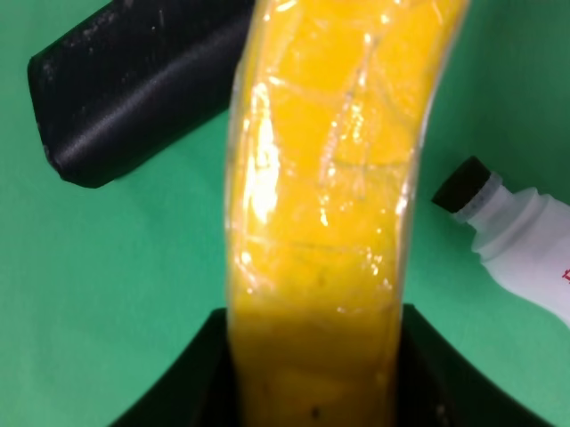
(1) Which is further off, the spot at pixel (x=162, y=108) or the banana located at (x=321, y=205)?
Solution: The spot at pixel (x=162, y=108)
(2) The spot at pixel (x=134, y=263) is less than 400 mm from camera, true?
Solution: Yes
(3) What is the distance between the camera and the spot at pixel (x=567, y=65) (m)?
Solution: 0.216 m
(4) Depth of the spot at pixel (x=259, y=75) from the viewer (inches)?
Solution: 3.7 in
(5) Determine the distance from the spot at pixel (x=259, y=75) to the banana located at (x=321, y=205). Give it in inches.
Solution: 1.0 in
